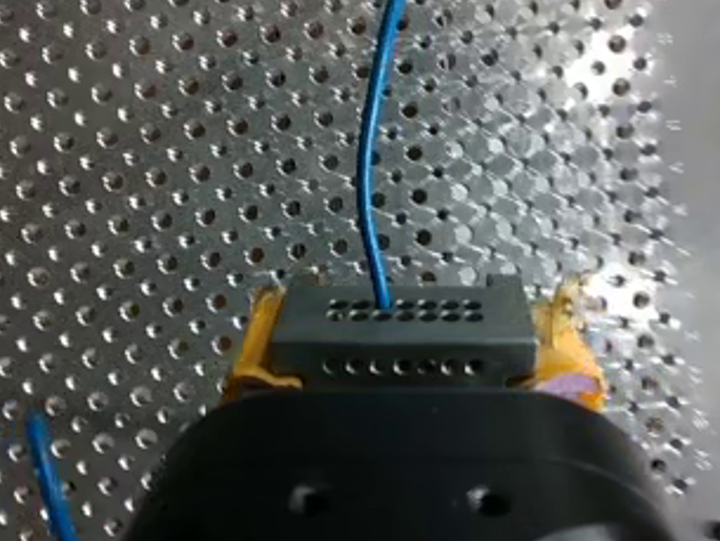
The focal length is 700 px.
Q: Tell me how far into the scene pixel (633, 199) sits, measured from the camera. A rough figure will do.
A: It's about 327 millimeters away.
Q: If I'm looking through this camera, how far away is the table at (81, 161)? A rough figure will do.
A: 339 millimeters or so.
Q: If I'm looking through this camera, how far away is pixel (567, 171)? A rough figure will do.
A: About 327 millimeters from the camera.
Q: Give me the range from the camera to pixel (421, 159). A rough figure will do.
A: 330 millimeters from the camera.
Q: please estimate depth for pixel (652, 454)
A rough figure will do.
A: Pixel (652, 454) sits about 331 millimeters away.
